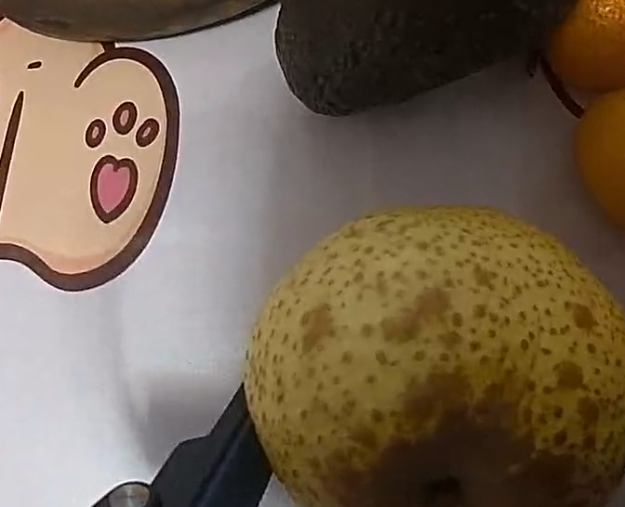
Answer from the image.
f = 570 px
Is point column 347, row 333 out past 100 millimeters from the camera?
No.
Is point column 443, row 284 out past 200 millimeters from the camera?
No.
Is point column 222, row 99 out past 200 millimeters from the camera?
No.
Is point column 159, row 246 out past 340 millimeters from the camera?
No.
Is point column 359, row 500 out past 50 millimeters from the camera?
Yes.
